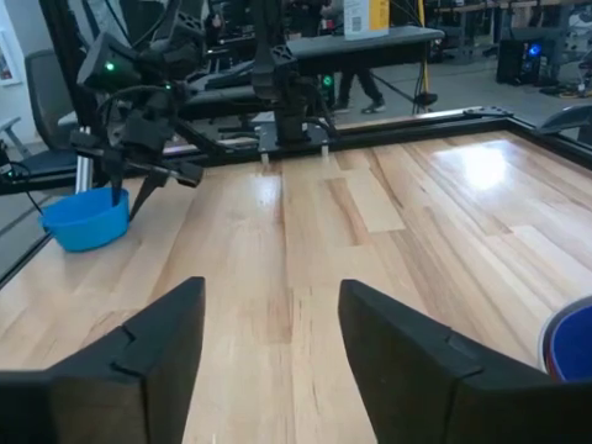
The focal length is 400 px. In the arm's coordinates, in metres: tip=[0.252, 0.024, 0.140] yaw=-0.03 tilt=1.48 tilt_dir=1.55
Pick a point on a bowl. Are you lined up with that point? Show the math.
Bowl: pixel (91, 221)
Spot straight below the gripper: below the image
Offset right in the image ≈ -0.220 m
Offset up in the image ≈ 0.363 m
Image right, in the arm's axes = (cos(yaw), sin(yaw)) = (cos(-0.03), sin(-0.03)) = (1.000, -0.030)
Image up, in the arm's axes = (-sin(yaw), cos(yaw)) = (0.030, 1.000)
Move = offset right * image right + offset up * image up = -0.220 * (1.000, -0.030) + 0.363 * (0.030, 1.000) = (-0.209, 0.370) m
Goal = tip + move = (0.252, 0.024) + (-0.209, 0.370) = (0.043, 0.394) m
Distance to move = sqrt((-0.209)^2 + 0.370^2) = 0.425 m
Lined up (within 0.02 m)? 0.425 >= 0.02, so no
